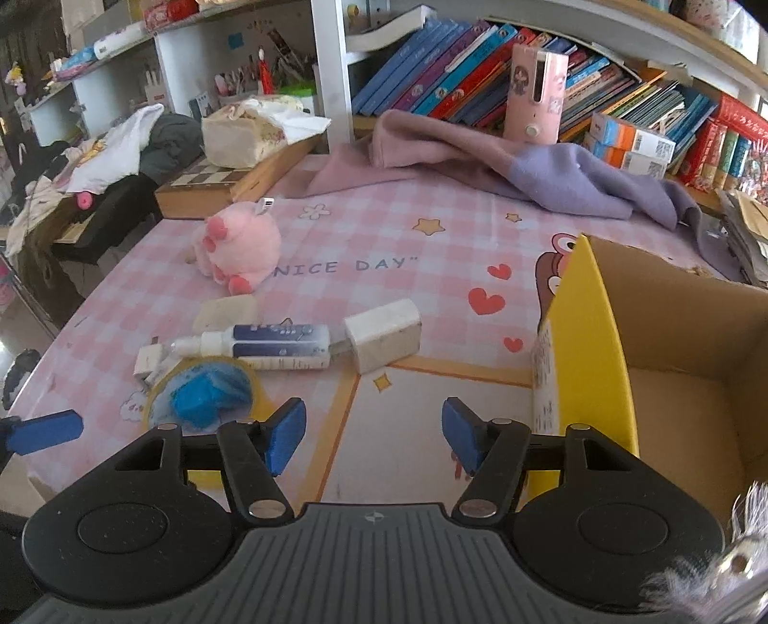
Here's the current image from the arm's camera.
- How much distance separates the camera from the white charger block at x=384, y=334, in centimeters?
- 24.2 centimeters
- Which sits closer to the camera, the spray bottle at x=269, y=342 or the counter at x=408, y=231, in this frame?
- the spray bottle
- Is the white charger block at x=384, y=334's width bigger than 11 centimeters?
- no
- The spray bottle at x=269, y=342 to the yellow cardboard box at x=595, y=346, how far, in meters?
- 0.200 meters
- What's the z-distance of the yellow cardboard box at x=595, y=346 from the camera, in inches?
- 5.8 inches
